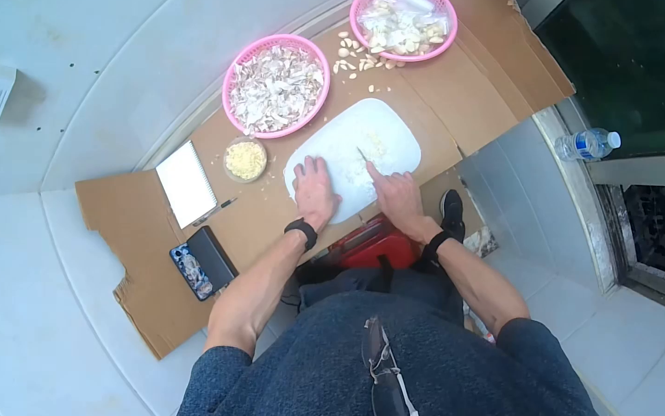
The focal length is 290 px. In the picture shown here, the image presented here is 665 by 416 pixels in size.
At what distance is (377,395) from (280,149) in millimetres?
587

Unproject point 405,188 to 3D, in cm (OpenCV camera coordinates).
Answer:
(14.8, -4.1, 56.4)

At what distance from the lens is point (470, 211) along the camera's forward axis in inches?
52.64

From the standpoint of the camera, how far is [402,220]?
1.845ft

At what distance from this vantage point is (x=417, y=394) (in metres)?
0.179

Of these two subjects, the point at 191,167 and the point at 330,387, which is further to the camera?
the point at 191,167

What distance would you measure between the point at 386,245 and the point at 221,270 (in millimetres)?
567

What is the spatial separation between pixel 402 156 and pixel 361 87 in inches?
7.73

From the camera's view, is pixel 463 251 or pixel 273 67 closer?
pixel 463 251

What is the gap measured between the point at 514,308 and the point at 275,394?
35.2cm

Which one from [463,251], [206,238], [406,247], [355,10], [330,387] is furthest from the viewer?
[406,247]

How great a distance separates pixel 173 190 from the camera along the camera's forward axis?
708 millimetres

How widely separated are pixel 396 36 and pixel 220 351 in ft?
2.256

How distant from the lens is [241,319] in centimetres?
35.4

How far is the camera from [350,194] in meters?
0.660

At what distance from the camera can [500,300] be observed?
36.7 centimetres

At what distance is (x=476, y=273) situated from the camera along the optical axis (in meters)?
0.422

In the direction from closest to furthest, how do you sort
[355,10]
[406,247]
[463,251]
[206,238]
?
[463,251] < [355,10] < [206,238] < [406,247]

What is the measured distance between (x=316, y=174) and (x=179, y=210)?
40.7cm

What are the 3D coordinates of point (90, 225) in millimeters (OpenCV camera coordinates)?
(-547, 17, 472)

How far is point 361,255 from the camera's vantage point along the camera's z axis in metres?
0.999

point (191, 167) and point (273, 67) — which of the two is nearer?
point (273, 67)

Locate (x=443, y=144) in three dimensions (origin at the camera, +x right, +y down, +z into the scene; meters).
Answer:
(0.263, -0.156, 0.633)
